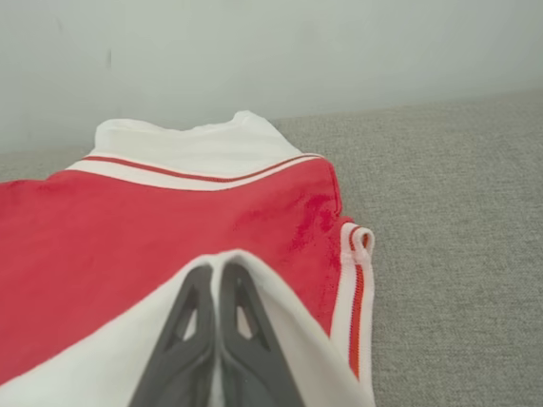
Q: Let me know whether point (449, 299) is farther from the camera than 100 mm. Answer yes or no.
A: Yes.
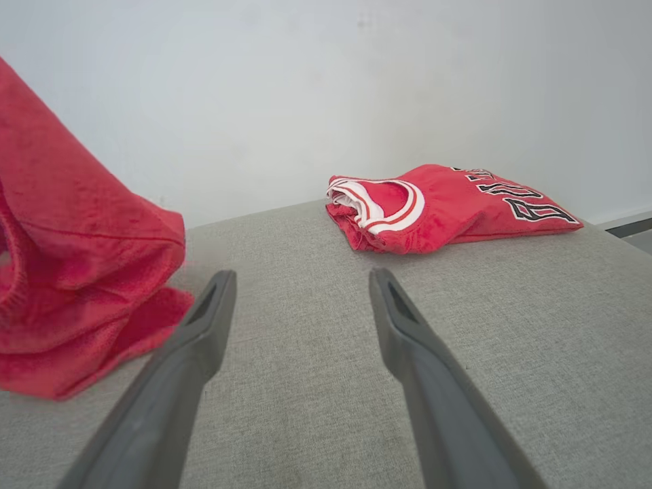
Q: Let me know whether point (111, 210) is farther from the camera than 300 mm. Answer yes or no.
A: No.
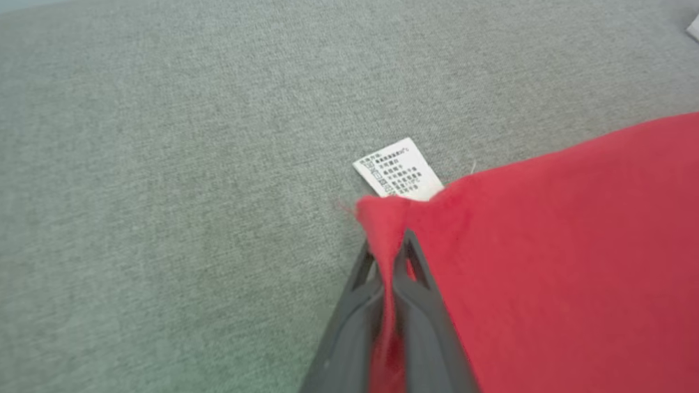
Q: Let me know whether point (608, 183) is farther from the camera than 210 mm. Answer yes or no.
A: No.
